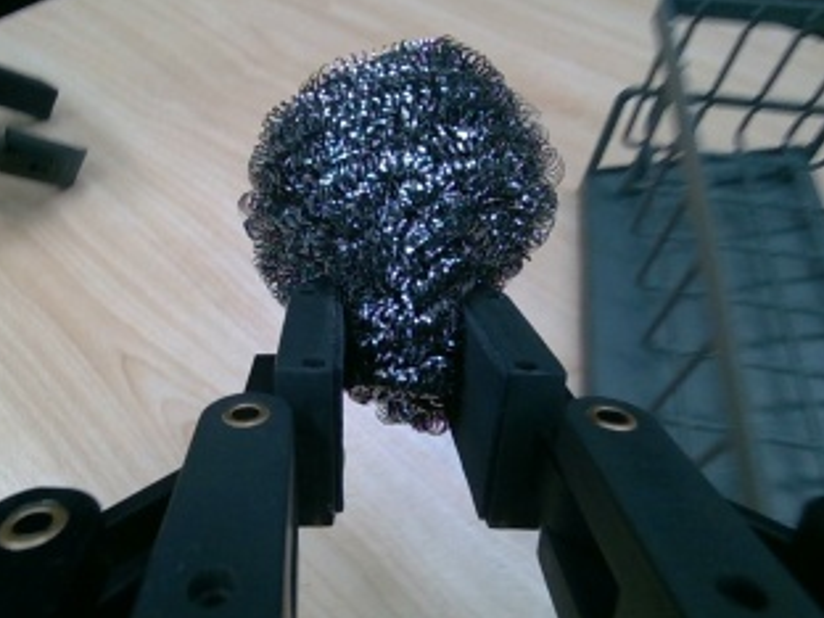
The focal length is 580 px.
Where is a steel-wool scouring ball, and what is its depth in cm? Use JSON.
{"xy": [405, 167], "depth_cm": 9.6}
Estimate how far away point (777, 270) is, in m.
0.239
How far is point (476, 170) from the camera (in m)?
0.096
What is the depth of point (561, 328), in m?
0.251
